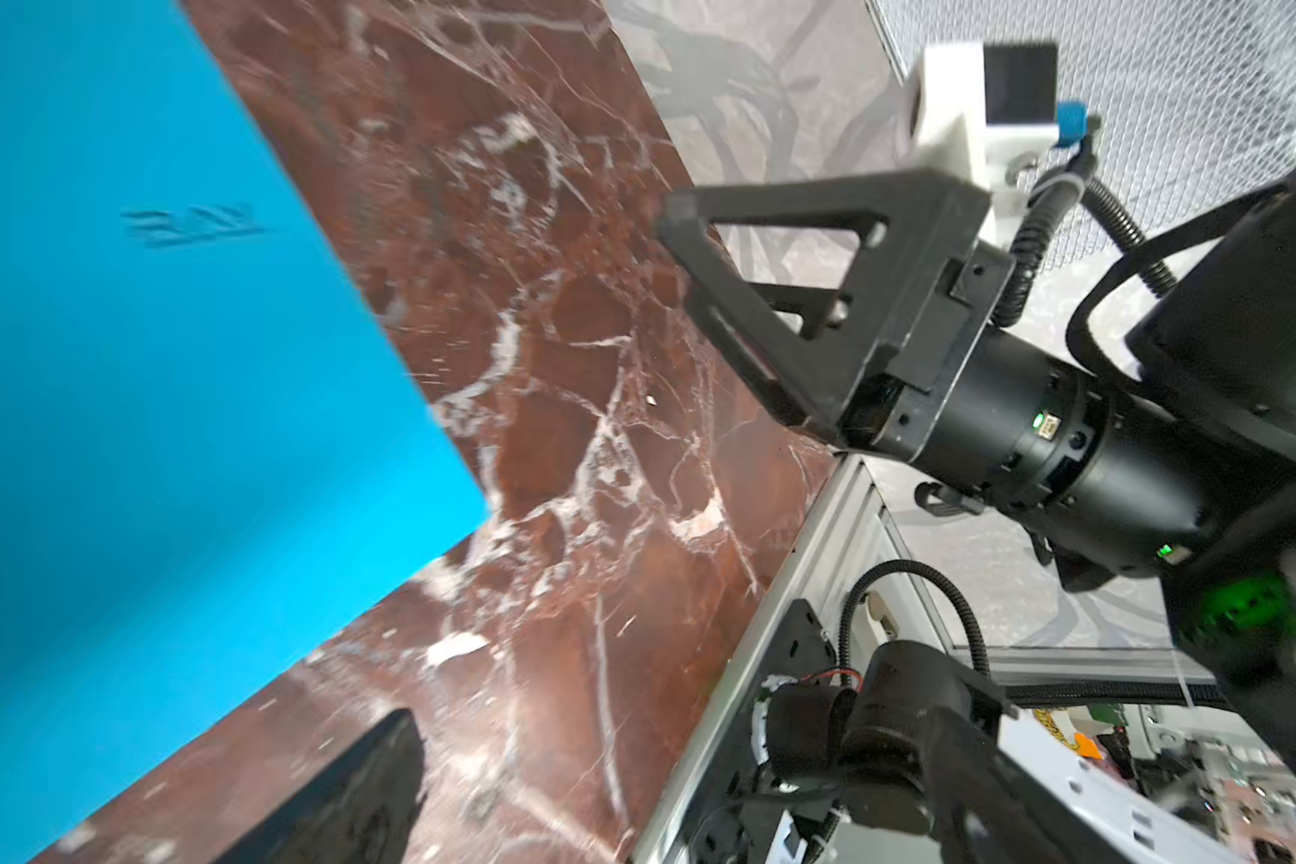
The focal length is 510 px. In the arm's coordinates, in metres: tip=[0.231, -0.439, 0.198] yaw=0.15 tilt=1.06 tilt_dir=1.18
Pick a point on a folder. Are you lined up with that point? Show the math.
Folder: at (148, 391)
Going straight down, the gripper lands at: (373, 700)
Offset right in the image ~ -0.098 m
Offset up in the image ~ 0.100 m
Image right, in the arm's axes = (cos(yaw), sin(yaw)) = (cos(0.15), sin(0.15)) = (0.989, 0.149)
Image up, in the arm's axes = (-sin(yaw), cos(yaw)) = (-0.149, 0.989)
Move = offset right * image right + offset up * image up = -0.098 * (0.989, 0.149) + 0.100 * (-0.149, 0.989) = (-0.112, 0.084) m
New position = tip + move = (0.231, -0.439) + (-0.112, 0.084) = (0.119, -0.355) m
Distance to move = sqrt((-0.112)**2 + 0.084**2) = 0.140 m
Lined up (within 0.02 m)? 0.140 >= 0.02, so no
